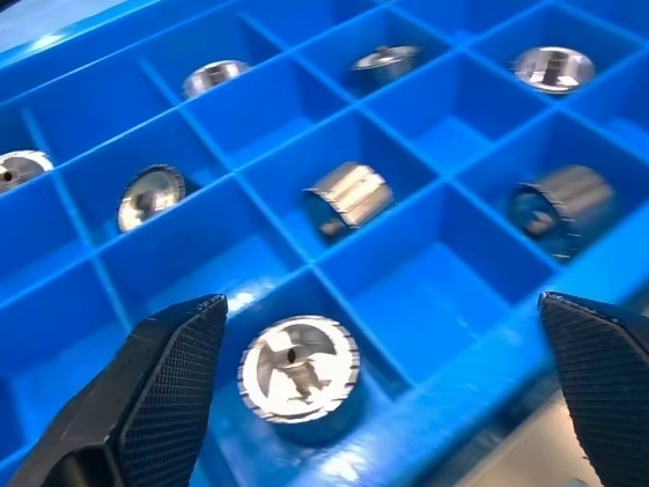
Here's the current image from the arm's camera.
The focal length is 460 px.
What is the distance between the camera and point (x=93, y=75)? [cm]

21.2

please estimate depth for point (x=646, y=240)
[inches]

4.9

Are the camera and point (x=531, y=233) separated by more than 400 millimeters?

no

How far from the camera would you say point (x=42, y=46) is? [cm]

19.8

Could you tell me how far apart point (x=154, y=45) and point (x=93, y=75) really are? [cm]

3.2

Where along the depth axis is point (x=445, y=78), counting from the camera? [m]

0.204

